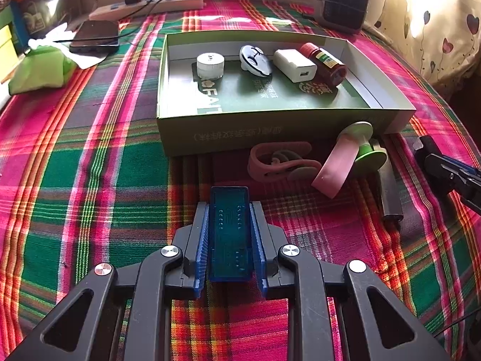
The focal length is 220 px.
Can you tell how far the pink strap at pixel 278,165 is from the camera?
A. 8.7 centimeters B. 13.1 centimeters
B.
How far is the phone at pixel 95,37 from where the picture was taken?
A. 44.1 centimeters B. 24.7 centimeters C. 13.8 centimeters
B.
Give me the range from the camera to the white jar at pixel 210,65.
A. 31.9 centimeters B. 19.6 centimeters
B.
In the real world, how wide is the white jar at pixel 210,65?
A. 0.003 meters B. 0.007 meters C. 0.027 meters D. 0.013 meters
C.
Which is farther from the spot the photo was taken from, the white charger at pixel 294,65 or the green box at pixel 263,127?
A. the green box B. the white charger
B.
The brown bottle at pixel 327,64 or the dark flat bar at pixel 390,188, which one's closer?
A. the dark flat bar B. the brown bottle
A.
